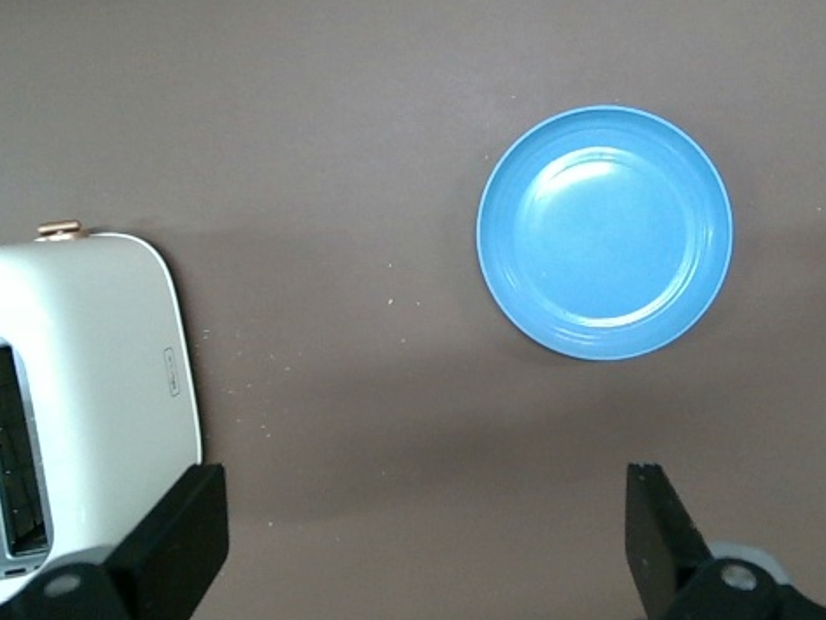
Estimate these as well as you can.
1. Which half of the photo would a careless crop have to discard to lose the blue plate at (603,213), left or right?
right
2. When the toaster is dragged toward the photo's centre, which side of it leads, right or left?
right
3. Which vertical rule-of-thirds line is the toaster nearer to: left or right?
left
